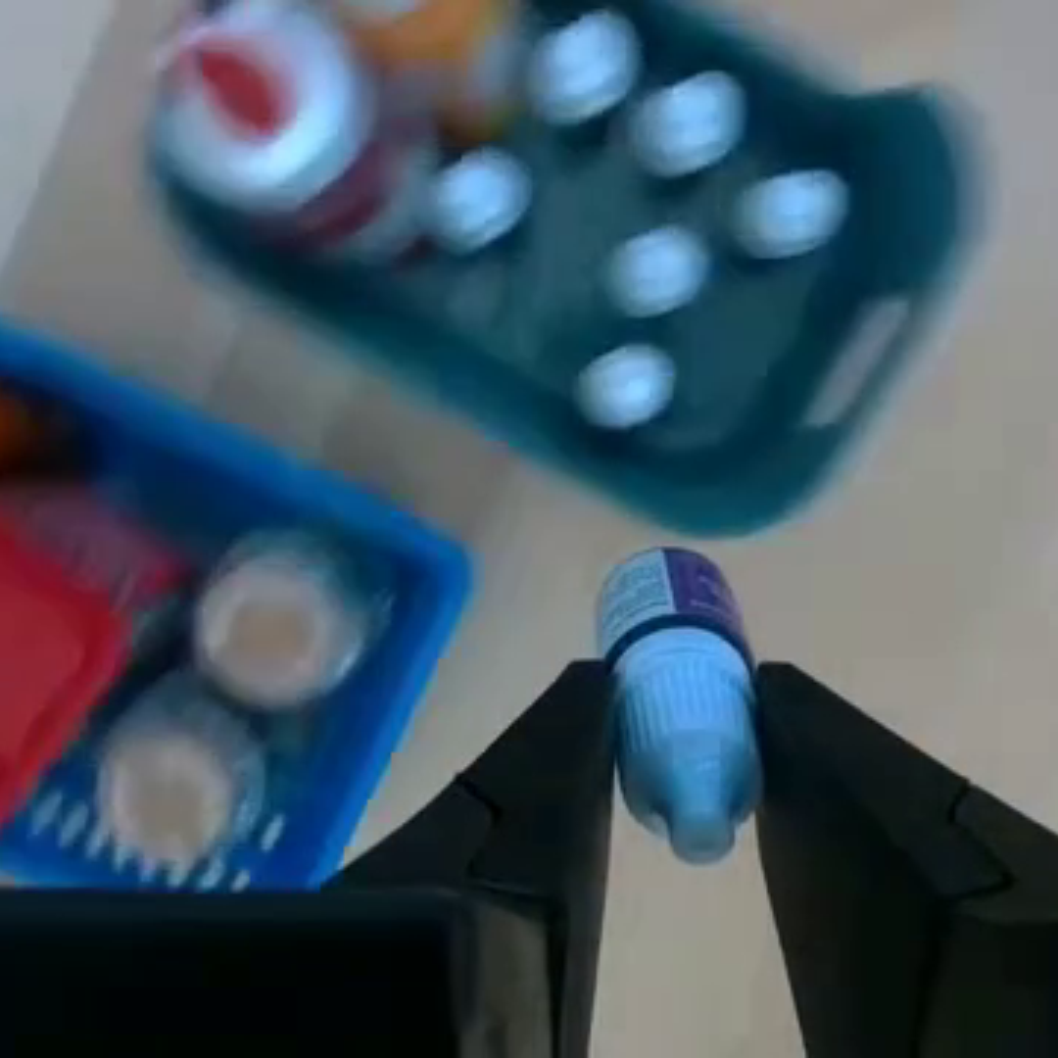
direct distance the white cap near <686, 121>–the purple-banded label near <668, 583> (cm)	12.7
the white cap near <686, 121> span (cm)	2.5
the white cap near <686, 121> width (real) (cm)	1.8
depth at the small white-capped bottle near <674, 645> (cm)	10.2
